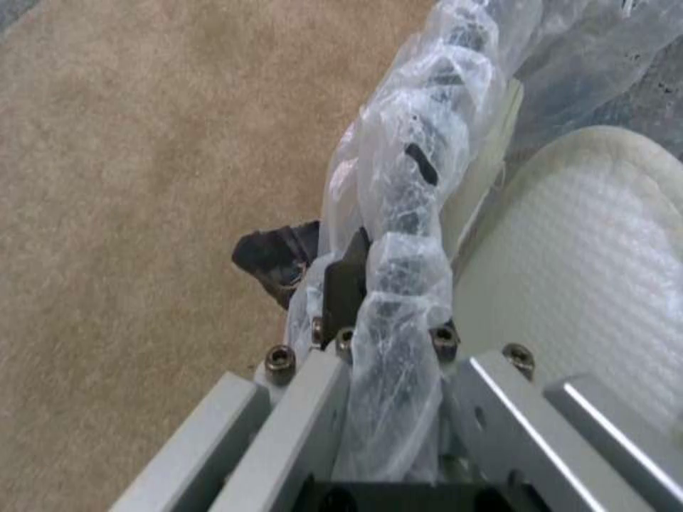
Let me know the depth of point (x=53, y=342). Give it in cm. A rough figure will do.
33 cm
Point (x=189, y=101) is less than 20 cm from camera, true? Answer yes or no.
no
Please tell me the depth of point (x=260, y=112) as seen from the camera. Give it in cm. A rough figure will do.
47 cm
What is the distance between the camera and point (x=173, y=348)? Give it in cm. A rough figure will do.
35 cm
